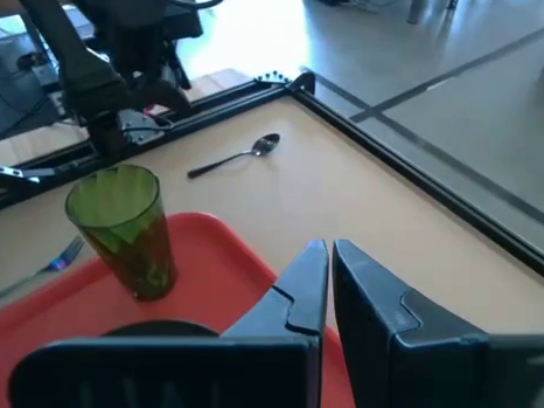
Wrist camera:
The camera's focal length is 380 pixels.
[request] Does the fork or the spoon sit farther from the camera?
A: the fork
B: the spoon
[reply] B
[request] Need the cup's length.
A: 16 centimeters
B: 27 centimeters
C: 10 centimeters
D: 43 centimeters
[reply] A
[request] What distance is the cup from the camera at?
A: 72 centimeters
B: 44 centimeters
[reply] B
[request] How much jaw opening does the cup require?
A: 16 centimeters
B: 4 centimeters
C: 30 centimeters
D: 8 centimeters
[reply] D
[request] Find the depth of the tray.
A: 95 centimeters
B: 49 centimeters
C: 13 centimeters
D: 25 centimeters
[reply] B
